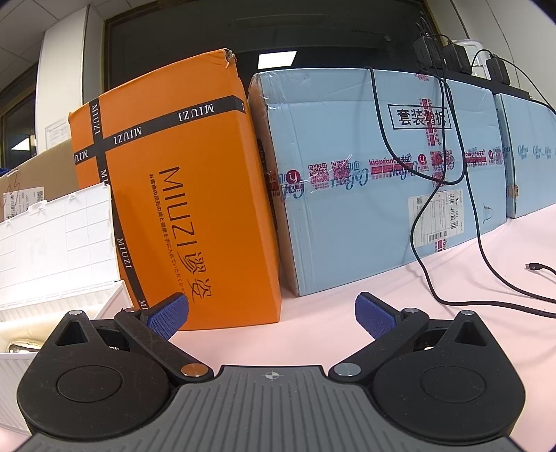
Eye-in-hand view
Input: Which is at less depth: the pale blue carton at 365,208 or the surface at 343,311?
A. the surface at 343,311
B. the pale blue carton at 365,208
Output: A
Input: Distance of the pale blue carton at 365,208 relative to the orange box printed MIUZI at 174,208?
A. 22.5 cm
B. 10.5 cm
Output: A
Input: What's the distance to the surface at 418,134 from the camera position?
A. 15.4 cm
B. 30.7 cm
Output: B
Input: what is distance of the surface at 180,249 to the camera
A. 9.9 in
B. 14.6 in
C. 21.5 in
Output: A
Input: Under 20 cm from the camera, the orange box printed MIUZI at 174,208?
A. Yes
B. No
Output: B
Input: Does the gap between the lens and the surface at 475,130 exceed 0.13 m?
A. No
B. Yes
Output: B
